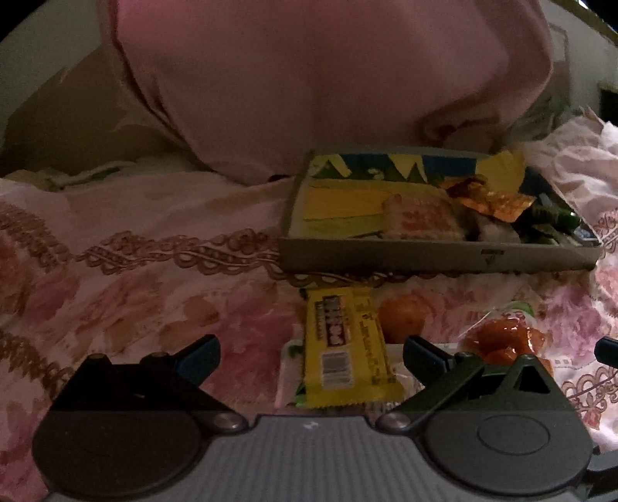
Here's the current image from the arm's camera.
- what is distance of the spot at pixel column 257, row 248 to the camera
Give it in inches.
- Roughly 10.7 in.
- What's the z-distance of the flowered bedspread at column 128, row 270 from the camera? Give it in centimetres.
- About 25.6 cm from the camera.
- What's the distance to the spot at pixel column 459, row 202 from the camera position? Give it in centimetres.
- The spot at pixel column 459, row 202 sits about 27.1 cm away.
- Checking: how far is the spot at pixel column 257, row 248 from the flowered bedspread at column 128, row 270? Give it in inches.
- They're about 5.6 in apart.
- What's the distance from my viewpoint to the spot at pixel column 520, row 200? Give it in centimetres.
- The spot at pixel column 520, row 200 sits about 22.3 cm away.
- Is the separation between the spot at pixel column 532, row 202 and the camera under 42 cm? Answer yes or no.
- Yes.
